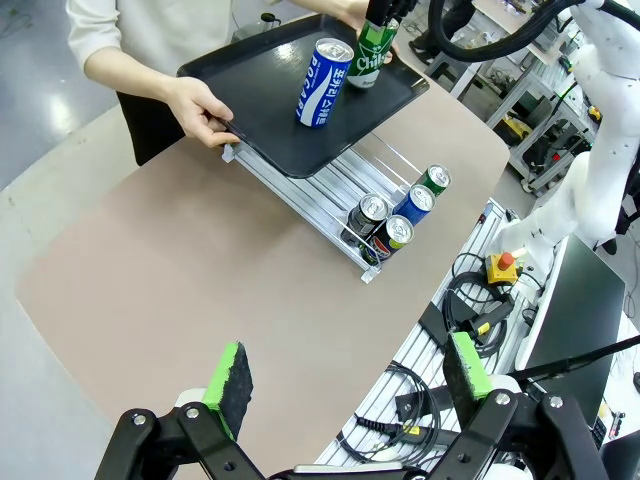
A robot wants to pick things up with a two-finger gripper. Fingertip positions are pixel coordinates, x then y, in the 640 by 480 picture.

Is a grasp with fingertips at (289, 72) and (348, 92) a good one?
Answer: No

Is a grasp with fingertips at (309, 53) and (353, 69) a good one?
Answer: Yes

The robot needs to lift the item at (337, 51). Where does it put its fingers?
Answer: [[304, 60], [352, 76]]

